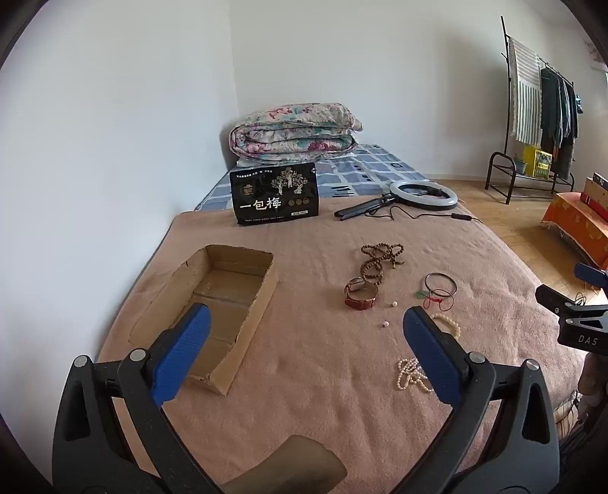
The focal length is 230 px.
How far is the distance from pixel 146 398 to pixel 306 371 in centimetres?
28.4

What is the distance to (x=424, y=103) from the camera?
1483 mm

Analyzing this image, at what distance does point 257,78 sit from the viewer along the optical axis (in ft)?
4.524

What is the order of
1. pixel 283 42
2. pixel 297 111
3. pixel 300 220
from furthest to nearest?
pixel 283 42
pixel 297 111
pixel 300 220

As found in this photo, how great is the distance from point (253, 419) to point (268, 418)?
2.0 cm

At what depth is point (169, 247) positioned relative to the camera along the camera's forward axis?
0.571m

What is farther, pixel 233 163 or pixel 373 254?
pixel 233 163

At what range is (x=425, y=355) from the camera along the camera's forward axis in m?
0.082

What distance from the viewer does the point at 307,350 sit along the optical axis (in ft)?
1.043

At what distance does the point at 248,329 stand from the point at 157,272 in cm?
32.7

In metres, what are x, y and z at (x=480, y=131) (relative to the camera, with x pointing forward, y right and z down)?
(1.558, 1.638, -1.012)

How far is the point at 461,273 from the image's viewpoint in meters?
0.412

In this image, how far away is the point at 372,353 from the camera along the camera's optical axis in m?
0.300

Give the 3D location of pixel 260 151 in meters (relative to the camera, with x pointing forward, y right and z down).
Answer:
(1.207, -0.243, -0.481)

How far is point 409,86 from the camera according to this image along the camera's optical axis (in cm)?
141.5

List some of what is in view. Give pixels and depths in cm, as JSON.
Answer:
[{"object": "empty cardboard box", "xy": [228, 300], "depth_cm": 40.1}, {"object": "black snack bag", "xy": [274, 194], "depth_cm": 62.4}, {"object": "folded quilt", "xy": [293, 129], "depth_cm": 118.2}]

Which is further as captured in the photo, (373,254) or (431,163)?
(431,163)

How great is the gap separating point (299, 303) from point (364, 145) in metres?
1.543
